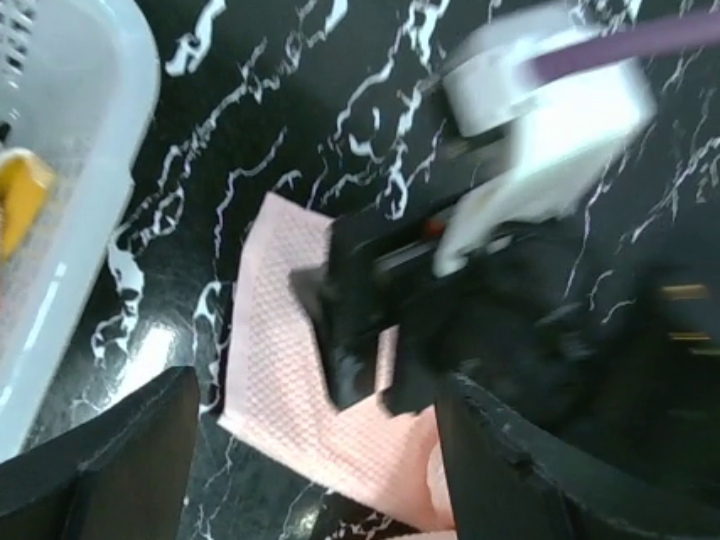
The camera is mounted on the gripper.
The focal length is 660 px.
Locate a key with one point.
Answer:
I don't see any key in this image.
